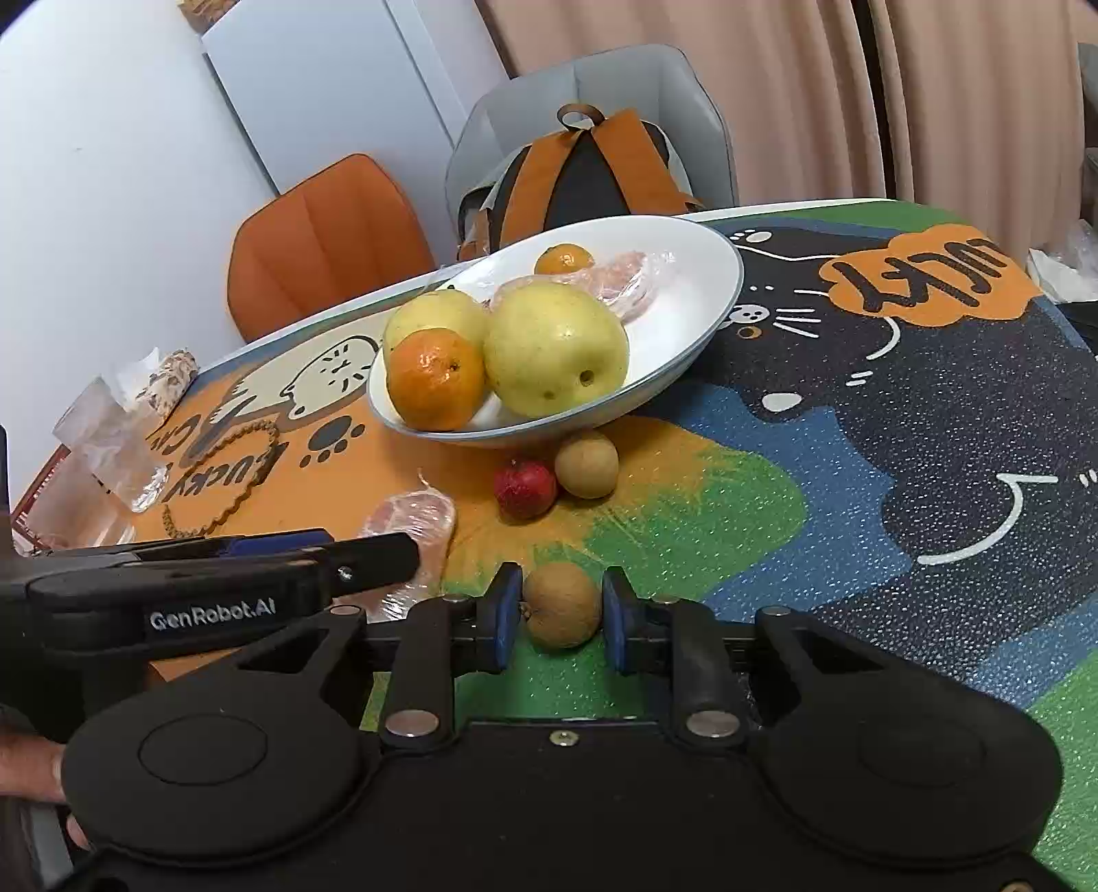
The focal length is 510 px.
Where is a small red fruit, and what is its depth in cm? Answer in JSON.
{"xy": [523, 484], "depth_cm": 19.7}
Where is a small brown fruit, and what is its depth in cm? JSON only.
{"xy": [562, 602], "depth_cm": 13.4}
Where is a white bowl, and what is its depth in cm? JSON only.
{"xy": [669, 335], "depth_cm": 24.7}
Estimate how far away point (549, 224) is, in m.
0.62
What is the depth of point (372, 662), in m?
0.09
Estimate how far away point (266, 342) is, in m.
0.57
